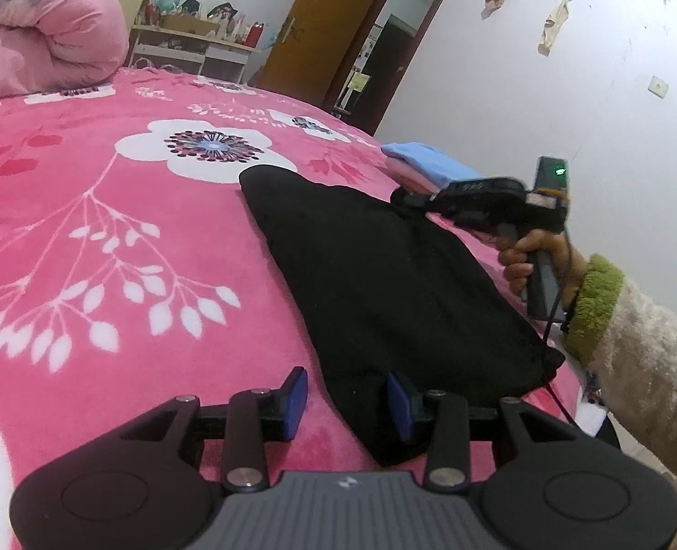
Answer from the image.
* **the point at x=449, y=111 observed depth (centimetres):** 168
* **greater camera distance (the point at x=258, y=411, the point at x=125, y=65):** point at x=125, y=65
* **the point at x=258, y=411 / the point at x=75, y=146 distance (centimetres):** 38
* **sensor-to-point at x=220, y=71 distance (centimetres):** 183
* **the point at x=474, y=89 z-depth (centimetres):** 153
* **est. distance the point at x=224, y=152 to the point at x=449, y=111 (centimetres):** 166
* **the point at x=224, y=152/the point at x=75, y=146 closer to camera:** point at x=75, y=146
